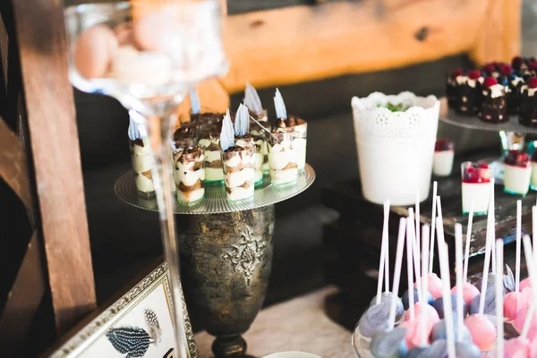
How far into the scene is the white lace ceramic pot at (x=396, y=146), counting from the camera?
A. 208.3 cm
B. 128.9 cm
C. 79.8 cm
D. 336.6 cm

B

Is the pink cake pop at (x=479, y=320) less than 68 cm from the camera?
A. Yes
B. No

B

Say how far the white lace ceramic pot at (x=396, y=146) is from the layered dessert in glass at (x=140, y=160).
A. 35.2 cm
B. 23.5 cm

A

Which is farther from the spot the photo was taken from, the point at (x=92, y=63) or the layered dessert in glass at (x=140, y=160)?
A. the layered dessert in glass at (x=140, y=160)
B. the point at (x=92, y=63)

A

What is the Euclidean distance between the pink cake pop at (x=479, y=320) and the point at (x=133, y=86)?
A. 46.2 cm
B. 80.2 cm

A

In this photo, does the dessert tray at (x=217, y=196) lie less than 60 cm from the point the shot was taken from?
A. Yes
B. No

B

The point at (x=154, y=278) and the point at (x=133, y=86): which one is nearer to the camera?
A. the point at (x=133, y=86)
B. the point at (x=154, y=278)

A

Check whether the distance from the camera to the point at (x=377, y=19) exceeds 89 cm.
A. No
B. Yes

B

